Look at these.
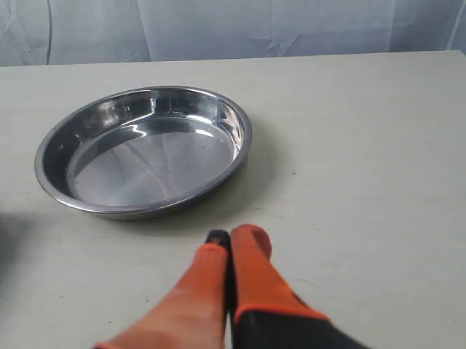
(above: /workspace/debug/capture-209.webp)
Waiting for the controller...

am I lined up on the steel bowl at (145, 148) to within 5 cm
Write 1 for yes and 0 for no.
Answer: 0
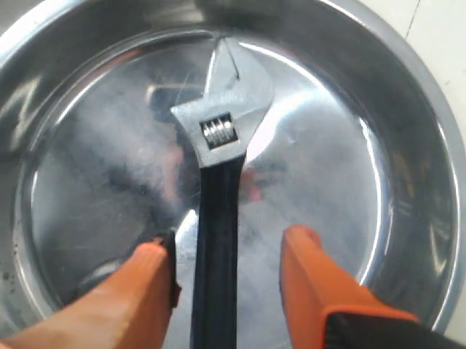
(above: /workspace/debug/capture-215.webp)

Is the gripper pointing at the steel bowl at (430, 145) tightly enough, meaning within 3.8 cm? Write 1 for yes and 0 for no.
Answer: 0
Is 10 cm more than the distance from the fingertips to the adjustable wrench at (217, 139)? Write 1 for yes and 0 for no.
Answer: 1
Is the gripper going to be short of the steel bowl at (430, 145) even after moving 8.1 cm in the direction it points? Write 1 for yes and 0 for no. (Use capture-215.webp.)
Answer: 0
